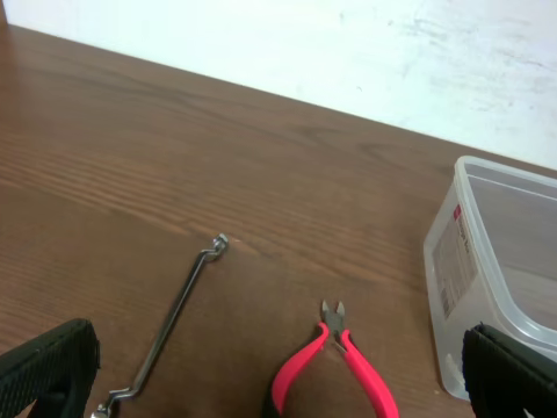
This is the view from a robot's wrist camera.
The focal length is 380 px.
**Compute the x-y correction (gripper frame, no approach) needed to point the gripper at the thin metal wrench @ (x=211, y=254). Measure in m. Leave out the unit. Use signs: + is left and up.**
(+0.059, -0.100)

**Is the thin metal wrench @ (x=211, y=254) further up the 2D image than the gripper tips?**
yes

